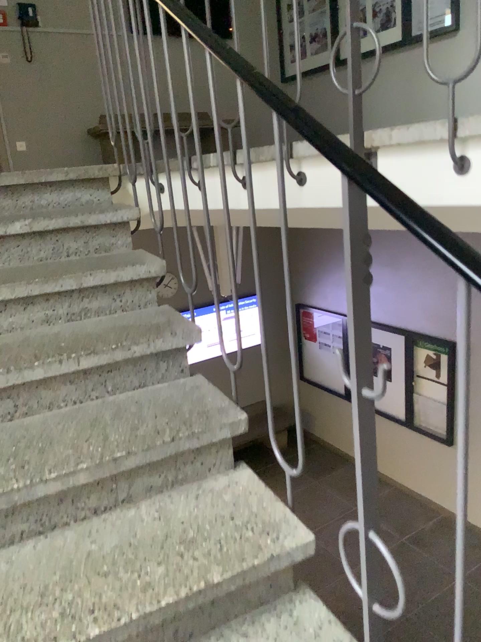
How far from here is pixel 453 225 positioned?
57.0 inches

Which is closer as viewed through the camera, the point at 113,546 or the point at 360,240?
the point at 360,240

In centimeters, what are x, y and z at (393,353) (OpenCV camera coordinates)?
(26, 7, 89)

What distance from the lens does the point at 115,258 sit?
191cm

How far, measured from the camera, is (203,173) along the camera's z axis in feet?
6.38

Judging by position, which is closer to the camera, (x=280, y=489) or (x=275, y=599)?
(x=275, y=599)

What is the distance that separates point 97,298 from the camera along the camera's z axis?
1.75 meters

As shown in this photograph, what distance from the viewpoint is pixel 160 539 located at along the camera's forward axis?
1159 millimetres

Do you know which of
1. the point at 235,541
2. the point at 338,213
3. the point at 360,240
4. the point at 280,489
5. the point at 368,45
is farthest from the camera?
the point at 338,213

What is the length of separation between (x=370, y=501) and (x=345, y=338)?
1.00 feet

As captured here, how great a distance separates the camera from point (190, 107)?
142cm

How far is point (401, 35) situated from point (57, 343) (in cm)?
122

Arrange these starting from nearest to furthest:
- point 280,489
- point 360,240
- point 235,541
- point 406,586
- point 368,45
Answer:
1. point 360,240
2. point 406,586
3. point 235,541
4. point 280,489
5. point 368,45

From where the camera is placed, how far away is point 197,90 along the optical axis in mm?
1478

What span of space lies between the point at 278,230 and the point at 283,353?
27 cm

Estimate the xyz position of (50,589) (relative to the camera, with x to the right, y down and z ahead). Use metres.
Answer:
(-0.37, 0.54, 1.04)

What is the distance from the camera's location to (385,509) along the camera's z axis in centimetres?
94

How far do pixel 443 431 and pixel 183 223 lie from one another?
1262 millimetres

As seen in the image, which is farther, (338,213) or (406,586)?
(338,213)

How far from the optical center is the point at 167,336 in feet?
5.11

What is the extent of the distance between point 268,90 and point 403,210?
62cm

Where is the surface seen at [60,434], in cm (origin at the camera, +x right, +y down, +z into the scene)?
(-44, 30, 132)

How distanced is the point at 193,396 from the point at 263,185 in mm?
676
